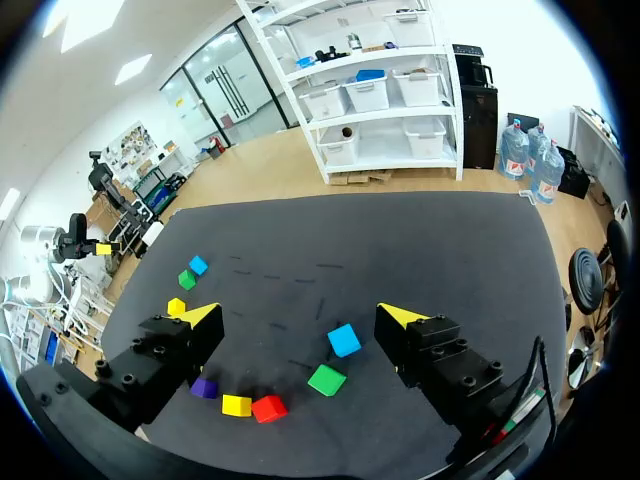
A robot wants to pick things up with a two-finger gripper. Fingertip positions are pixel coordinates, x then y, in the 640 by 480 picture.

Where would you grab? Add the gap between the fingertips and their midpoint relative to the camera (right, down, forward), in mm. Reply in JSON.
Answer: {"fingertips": [[328, 351], [365, 334]], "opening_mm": 52, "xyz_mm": [52, 141, 240]}

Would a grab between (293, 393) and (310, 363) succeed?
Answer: No

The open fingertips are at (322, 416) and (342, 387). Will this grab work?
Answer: No

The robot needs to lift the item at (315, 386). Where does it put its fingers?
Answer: [[313, 370], [349, 391]]

